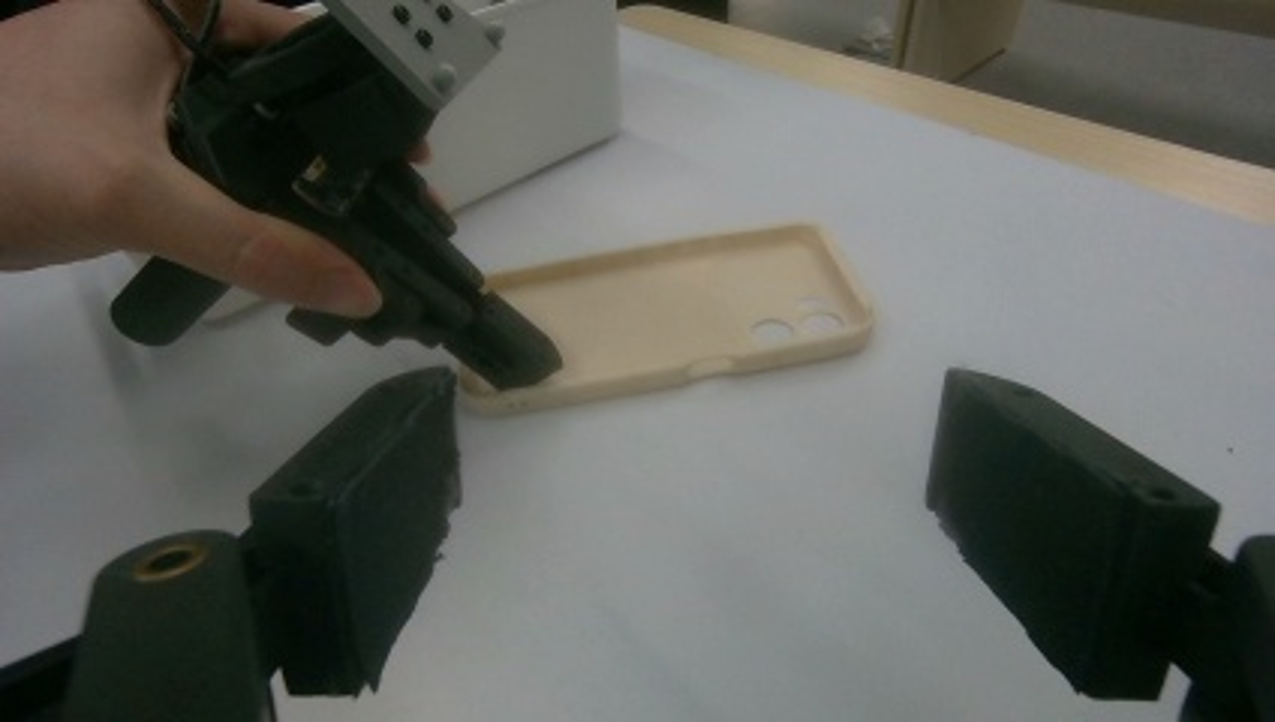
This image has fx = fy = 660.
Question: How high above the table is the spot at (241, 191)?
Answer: Approx. 10.7 centimetres

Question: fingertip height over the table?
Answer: Approx. 10.6 centimetres

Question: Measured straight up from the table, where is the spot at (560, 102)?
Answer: Approx. 3.7 centimetres

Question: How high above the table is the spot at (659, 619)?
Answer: Approx. 0.0 centimetres

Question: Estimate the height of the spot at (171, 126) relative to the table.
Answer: Approx. 12.2 centimetres

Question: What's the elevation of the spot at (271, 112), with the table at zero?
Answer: Approx. 12.1 centimetres

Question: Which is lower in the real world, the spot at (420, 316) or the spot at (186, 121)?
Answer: The spot at (420, 316)

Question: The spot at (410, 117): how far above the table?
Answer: Approx. 11.4 centimetres

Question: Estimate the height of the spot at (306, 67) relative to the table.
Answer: Approx. 13.2 centimetres

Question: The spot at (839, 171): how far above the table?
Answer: Approx. 0.0 centimetres

